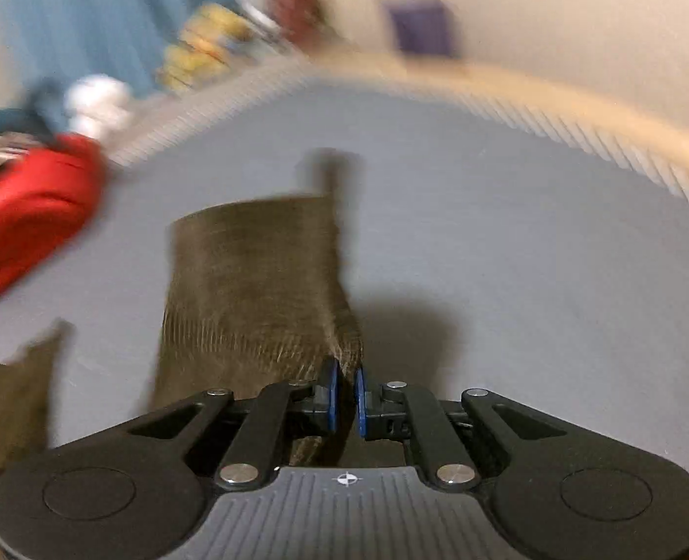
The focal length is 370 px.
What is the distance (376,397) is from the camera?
9.9cm

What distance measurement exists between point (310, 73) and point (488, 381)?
1.306 metres

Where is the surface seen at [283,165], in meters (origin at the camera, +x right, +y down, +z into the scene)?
(-0.106, -0.198, 0.611)

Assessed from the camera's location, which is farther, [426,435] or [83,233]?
[83,233]

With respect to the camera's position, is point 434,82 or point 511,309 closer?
point 511,309

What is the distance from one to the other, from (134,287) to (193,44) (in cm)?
125.3

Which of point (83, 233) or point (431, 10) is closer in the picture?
point (83, 233)

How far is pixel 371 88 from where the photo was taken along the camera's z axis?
0.858 meters

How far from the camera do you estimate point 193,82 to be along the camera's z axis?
1.157m

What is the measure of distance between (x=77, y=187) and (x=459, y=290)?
90.0cm

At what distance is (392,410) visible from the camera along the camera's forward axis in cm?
9.1

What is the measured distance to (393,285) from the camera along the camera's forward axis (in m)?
0.328

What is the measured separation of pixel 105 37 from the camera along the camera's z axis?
129.3 cm

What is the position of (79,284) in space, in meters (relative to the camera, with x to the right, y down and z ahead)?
(-0.475, 0.007, 0.539)

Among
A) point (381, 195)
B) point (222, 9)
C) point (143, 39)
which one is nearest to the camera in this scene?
point (381, 195)

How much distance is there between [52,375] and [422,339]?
0.476m

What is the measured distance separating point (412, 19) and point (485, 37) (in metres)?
0.240

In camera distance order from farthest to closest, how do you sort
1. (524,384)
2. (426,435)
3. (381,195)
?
(381,195), (524,384), (426,435)

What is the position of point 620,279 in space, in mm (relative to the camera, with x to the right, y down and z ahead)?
(235, -1, 251)

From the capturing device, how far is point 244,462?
0.199 ft

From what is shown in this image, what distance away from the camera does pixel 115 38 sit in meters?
1.321

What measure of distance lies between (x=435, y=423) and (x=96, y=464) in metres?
0.071

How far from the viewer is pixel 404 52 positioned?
3.381 feet
